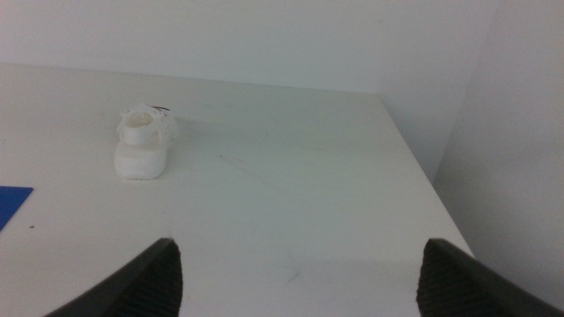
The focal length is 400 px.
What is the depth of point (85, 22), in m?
0.571
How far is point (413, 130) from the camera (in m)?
0.704
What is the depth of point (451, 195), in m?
0.681
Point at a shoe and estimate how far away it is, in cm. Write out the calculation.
Location: (144, 144)
Edges: (142, 178), (150, 106)
Size in the image = sqrt((150 - 142)^2 + (178 - 106)^2) = 72 px
Actual size ≈ 7.6 cm
Distance = focal length * actual size / size in the image = 400 * 7.6 / 72 = 42.2 cm
